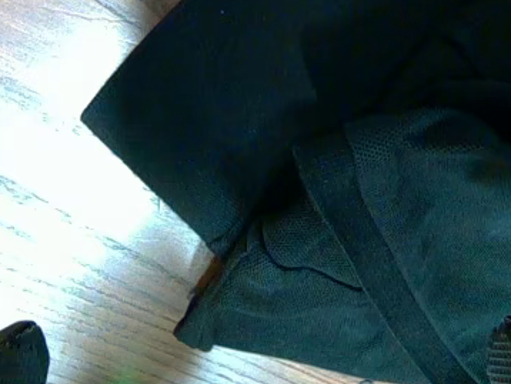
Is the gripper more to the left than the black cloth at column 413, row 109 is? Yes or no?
Yes
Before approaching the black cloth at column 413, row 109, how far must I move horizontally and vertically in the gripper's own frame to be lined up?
2.0 inches right / 0.9 inches up
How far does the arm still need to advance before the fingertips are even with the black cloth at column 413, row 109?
3.5 inches
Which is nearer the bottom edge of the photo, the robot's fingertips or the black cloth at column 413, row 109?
The robot's fingertips
